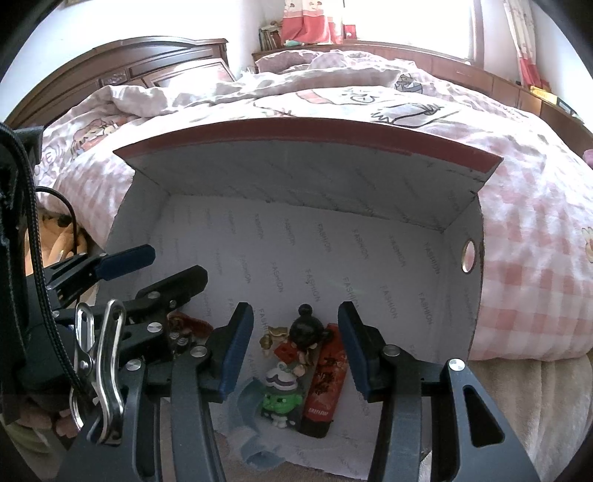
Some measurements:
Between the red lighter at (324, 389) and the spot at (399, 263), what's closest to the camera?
The red lighter at (324, 389)
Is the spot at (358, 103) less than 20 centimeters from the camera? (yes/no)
No
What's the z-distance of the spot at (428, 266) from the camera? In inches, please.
Approximately 5.5 inches
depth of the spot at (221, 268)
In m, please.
Approximately 0.177 meters
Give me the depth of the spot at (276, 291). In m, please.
Approximately 0.160 meters
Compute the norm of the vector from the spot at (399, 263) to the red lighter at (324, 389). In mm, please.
Approximately 96 millimeters
